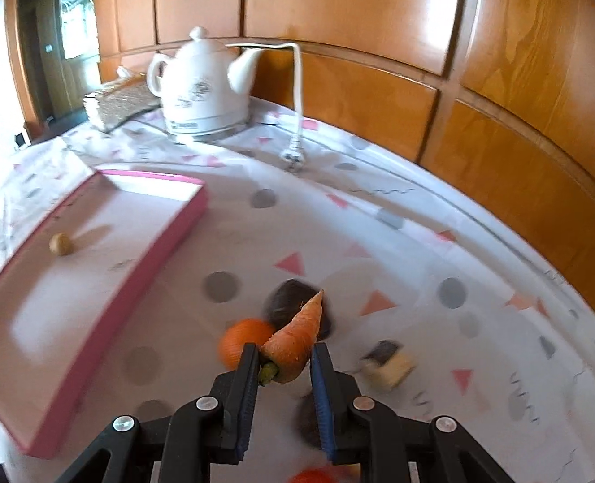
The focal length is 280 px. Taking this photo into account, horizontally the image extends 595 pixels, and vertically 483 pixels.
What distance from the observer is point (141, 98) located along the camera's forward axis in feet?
1.673

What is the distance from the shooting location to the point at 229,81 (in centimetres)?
36.2

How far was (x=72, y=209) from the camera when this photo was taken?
0.872ft

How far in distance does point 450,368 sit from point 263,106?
1.566ft

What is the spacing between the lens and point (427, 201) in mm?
316

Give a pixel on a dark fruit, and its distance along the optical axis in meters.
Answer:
[285,298], 0.188 meters

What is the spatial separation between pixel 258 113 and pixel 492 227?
41.2cm

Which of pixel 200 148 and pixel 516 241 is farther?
pixel 200 148

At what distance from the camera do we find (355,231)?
0.271m

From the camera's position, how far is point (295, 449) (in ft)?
0.456

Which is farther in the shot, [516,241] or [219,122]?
[219,122]

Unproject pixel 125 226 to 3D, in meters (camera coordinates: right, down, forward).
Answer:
(-0.185, -0.022, 0.258)

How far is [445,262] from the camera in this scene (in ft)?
0.808

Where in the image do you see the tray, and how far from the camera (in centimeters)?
[146, 273], 20.3 centimeters

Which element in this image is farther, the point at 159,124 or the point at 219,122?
the point at 159,124

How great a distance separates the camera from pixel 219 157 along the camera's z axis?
327 millimetres

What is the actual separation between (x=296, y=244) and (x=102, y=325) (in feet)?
0.595

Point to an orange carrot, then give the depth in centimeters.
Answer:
(295, 339), 11.5 centimeters

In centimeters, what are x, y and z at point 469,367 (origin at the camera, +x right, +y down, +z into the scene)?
(15.4, 10.4, 18.9)

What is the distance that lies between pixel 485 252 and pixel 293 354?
11.00 inches
